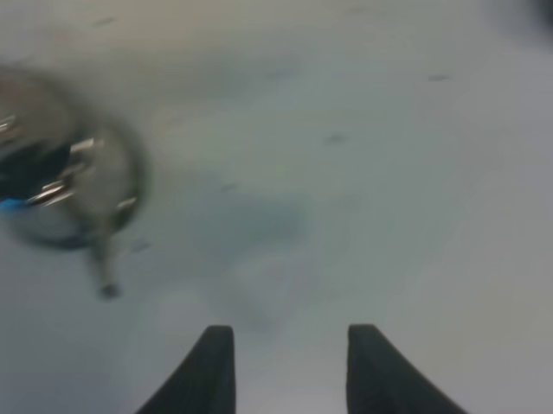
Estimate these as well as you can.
Operator: What's the z-distance of point <511, 366> from the camera? Measure in millimetres.
Robot: Around 353 millimeters.
Operator: i need the depth for point <292, 277>
Measure in millimetres.
Robot: I'd estimate 349 millimeters.
Operator: Estimate how far from the lens point <73, 306> is. Measure in millimetres.
Robot: 337 millimeters or so.
Operator: Could you estimate how far point <108, 28> is from the camera? Measure in millimetres.
Robot: Approximately 364 millimeters.
